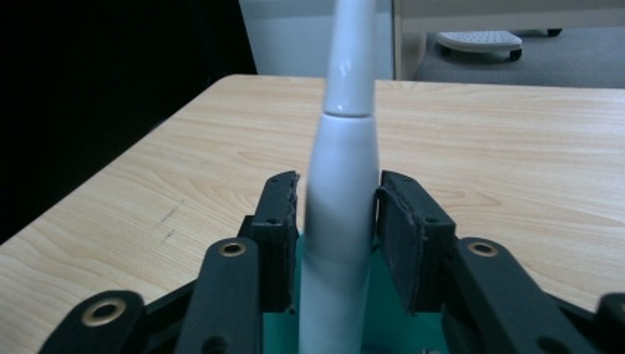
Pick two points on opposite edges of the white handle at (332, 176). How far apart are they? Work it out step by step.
Physical size ≈ 2.0 cm
Opposite edges: (308, 175), (378, 179)
Size in the image = √((378 − 308)² + (179 − 175)²) = 70 px
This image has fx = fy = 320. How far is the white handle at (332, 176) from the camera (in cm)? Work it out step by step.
Depth = focal length × physical size / size in the image = 320 × 2.0 / 70 = 9.1 cm
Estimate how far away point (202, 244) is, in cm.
26.4
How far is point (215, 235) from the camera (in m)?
0.269
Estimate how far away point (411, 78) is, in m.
1.559
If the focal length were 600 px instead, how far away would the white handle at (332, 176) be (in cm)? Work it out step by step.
Depth = focal length × physical size / size in the image = 600 × 2.0 / 70 = 17.1 cm
